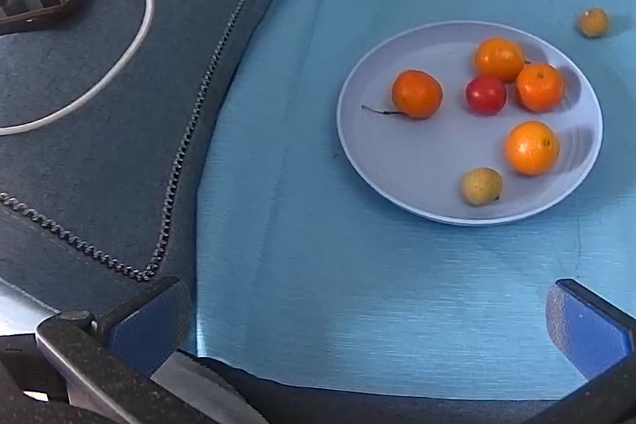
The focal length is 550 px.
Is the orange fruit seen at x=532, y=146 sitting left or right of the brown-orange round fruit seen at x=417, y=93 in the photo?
right

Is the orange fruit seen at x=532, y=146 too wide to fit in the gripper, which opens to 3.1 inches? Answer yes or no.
No.

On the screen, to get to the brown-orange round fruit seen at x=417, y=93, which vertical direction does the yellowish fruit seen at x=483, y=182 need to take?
up

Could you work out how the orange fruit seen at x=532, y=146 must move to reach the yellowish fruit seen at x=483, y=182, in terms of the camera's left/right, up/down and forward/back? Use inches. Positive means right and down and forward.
(-1.4, 0.9, -0.1)

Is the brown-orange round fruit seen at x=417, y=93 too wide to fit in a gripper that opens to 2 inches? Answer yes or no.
No.

